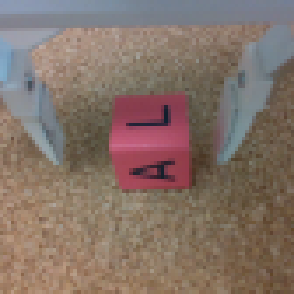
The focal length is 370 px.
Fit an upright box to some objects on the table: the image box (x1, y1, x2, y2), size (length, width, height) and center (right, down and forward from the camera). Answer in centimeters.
1. red letter cube: [108, 94, 192, 189]; [3.5, 3.5, 3.5]; [0.3, -0.2, 18.1] cm

